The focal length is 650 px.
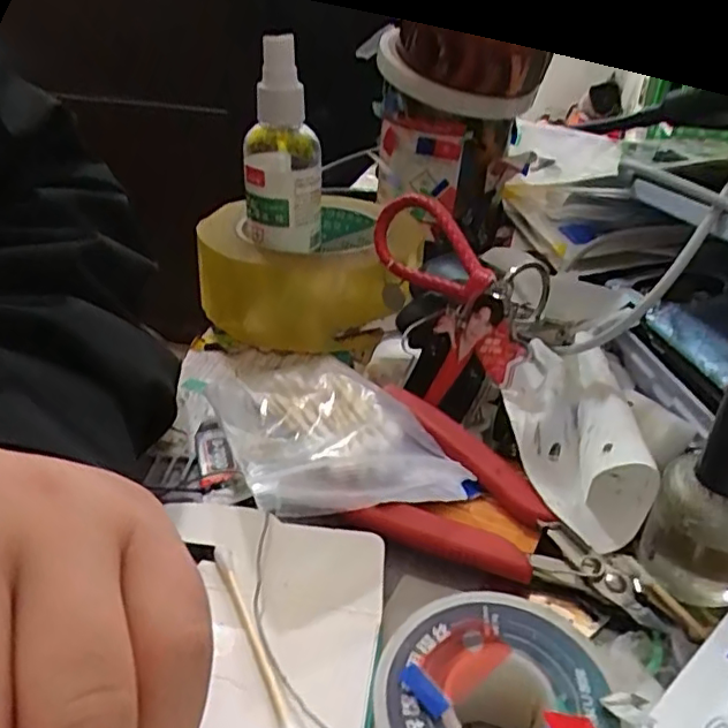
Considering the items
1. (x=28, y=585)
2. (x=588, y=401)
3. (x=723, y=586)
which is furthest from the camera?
(x=588, y=401)

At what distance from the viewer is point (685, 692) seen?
159mm

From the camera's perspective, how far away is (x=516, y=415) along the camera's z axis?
0.242 m

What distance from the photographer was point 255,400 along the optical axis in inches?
10.26

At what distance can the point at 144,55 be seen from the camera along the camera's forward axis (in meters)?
0.318

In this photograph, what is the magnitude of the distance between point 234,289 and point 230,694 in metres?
0.215

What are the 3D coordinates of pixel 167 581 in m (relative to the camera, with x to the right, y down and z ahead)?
(-0.039, 0.043, 0.131)

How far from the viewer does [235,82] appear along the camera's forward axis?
0.308 m

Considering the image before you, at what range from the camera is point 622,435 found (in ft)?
0.764

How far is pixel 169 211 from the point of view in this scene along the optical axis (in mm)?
351

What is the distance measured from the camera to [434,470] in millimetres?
222

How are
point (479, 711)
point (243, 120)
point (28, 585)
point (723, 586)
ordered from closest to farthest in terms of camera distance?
point (28, 585)
point (479, 711)
point (723, 586)
point (243, 120)

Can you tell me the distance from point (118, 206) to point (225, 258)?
5.9cm

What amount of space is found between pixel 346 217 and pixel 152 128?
135 mm

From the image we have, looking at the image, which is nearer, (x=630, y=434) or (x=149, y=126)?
(x=630, y=434)

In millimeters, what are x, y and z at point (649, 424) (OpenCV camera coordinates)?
(104, 22, 237)

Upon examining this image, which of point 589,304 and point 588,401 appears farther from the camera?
point 589,304

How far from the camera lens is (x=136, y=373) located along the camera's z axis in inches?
8.57

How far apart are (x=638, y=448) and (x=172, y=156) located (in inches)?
10.32

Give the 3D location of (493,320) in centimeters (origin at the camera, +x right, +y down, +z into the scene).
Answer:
(5.3, -1.8, 26.5)

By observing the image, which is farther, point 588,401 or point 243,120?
point 243,120

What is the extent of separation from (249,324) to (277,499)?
168 mm

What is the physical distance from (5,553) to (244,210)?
25.6 centimetres
